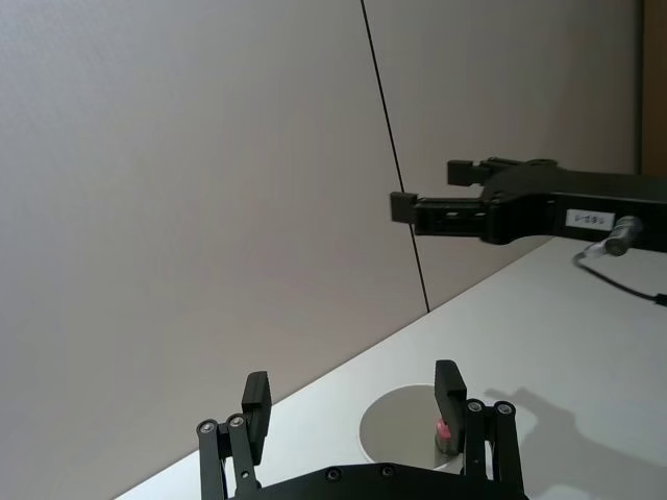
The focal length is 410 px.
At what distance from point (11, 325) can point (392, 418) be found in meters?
0.365

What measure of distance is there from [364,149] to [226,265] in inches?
8.97

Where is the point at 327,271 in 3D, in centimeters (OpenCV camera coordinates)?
(-1.0, 3.6, 54.3)

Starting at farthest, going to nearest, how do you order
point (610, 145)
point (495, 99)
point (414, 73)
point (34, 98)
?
1. point (610, 145)
2. point (495, 99)
3. point (414, 73)
4. point (34, 98)

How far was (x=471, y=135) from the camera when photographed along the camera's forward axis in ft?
2.022

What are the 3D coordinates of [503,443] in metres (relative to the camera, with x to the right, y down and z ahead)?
(0.060, 0.071, 0.144)

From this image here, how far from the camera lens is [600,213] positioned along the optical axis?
0.206 m

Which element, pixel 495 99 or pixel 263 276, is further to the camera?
pixel 495 99

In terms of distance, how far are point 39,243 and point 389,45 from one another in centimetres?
45.4

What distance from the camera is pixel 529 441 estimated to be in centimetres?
38.8

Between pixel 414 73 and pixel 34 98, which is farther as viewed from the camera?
pixel 414 73

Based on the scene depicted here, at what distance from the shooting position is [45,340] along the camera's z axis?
0.404 meters

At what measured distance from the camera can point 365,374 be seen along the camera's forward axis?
1.757 feet

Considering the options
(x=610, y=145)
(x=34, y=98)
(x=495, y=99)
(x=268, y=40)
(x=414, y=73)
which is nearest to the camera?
(x=34, y=98)

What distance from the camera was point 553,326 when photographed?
0.535m

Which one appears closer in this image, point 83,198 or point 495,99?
point 83,198

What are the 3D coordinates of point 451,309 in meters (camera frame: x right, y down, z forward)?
(0.177, 0.100, 0.623)

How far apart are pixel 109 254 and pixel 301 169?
23.1 centimetres

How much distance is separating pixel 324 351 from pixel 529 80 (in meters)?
0.529

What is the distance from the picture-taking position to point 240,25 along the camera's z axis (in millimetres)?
437

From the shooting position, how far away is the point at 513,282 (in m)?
0.651

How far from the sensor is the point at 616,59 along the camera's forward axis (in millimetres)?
744

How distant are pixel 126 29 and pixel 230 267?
26.2cm
